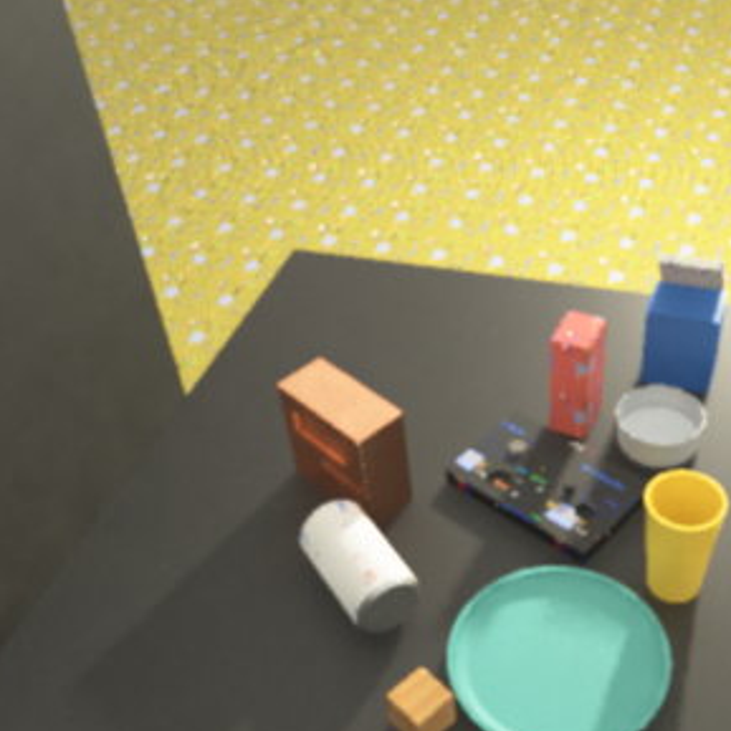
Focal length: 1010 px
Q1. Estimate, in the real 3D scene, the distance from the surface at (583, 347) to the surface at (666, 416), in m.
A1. 0.155 m

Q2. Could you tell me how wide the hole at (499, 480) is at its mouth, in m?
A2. 0.027 m

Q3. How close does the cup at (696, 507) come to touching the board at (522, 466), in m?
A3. 0.051 m

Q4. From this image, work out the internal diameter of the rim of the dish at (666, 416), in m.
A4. 0.090 m

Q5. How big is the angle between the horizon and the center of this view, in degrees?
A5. 39°

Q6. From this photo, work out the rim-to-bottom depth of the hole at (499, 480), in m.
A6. 0.005 m

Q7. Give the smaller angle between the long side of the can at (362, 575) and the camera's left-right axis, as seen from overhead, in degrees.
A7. 61°

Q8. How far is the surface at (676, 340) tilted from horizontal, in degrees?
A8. 90°

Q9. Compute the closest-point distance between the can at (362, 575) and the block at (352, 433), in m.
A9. 0.010 m

